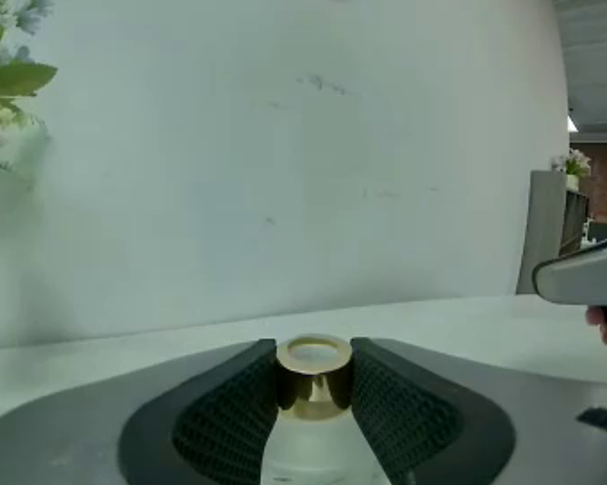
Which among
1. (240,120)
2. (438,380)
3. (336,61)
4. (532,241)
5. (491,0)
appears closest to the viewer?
(438,380)

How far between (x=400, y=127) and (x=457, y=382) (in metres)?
0.42

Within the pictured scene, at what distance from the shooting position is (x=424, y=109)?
1.380ft

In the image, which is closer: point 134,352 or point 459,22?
point 134,352

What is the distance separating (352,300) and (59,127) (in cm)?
42.8

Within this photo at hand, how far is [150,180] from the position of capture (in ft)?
0.80

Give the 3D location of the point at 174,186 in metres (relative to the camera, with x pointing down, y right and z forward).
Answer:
(-0.056, -0.134, 0.258)

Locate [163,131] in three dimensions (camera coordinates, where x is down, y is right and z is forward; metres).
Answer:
(-0.110, -0.142, 0.239)

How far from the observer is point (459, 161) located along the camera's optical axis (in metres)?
0.50

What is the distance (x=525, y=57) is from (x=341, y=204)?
999mm

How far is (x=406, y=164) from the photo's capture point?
42.1 centimetres

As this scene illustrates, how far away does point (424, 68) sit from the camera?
403 mm

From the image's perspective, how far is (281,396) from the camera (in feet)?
0.36

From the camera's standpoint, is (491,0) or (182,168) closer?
(182,168)

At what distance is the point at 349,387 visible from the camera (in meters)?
0.11

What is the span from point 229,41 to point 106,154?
0.18 m

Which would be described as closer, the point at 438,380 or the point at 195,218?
the point at 438,380

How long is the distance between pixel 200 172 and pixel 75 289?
0.588ft

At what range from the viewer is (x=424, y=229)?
47.6cm

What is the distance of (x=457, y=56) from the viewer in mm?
449

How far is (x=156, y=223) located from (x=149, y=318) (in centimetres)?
10.5

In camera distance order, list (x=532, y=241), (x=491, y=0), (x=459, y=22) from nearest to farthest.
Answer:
(x=459, y=22), (x=491, y=0), (x=532, y=241)

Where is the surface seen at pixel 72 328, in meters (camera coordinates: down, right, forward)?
(0.097, -0.240, 0.230)
